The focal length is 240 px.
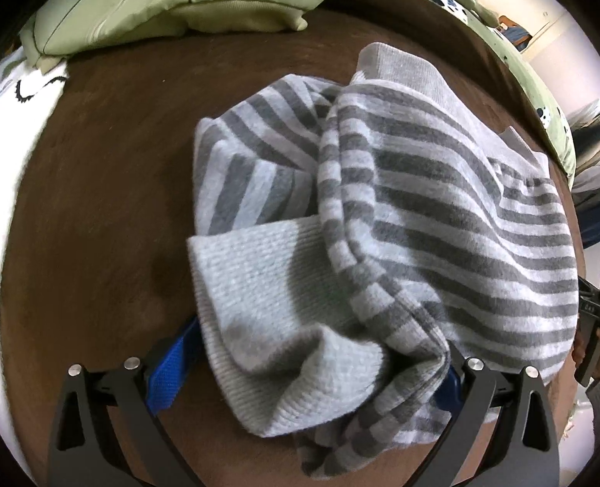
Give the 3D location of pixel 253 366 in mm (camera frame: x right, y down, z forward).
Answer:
(-15, 40, 69)

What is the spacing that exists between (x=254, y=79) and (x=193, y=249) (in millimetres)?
142

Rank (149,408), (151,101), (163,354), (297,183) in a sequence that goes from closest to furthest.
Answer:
(149,408) → (163,354) → (297,183) → (151,101)

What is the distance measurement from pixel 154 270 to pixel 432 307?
0.416 ft

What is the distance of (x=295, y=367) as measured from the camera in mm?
70

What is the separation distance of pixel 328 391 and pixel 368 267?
1.62 inches

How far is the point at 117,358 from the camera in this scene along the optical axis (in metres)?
0.080

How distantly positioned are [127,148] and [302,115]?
107mm

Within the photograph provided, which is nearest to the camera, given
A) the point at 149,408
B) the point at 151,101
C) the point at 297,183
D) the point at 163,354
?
the point at 149,408

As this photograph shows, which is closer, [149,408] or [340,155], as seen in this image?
[149,408]

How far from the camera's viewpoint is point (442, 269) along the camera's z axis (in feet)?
0.279

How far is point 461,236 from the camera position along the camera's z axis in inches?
3.04

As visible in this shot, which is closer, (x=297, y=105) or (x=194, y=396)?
(x=194, y=396)

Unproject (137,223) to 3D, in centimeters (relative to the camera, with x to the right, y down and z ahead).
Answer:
(-8.3, -1.0, 10.0)

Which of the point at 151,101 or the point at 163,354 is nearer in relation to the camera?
the point at 163,354

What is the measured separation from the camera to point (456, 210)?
76 mm

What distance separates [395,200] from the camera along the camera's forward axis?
0.089m

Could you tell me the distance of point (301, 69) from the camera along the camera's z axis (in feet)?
0.515

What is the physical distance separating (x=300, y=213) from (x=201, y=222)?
0.040m

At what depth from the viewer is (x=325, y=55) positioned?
0.172m

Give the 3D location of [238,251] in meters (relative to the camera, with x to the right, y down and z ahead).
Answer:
(-0.021, 0.003, 0.078)

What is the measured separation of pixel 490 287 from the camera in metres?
0.074

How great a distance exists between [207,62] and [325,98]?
11.2 cm
